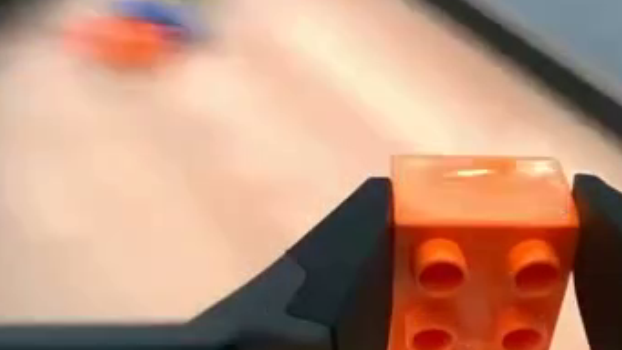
### Tell me how far into the scene the point at x=205, y=121 sits, measured from the camera. No need to be exact. Don't use digits.
eighteen inches

### Which is the more faraway one, the point at x=588, y=259 or the point at x=336, y=150?
the point at x=336, y=150

### how far away is the orange-red block at x=482, y=287 from the camera in this shot
No need to be exact. Don't use digits.
four inches

### Which is at less depth: the point at x=464, y=170 or the point at x=422, y=133?
the point at x=464, y=170

### Determine whether the point at x=214, y=144 is positioned at a distance of less than 10 inches from the camera.
no

### Where along the depth axis is the point at x=179, y=137, counting from the camera? No need to be exact. Don't use digits.
eighteen inches

### What's the straight distance from the point at x=588, y=259 over to the point at x=422, y=133? No need to be exact. Don't use digits.
thirteen inches

